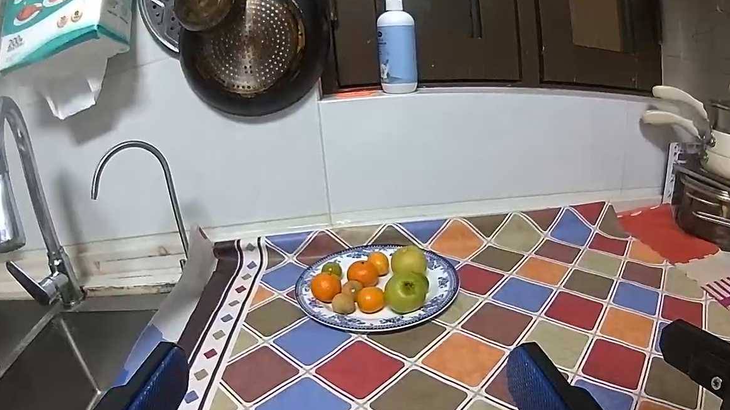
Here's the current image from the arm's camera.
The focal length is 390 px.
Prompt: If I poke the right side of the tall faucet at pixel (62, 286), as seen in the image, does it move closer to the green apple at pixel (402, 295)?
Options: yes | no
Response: no

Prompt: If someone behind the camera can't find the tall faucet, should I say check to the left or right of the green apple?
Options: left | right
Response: left

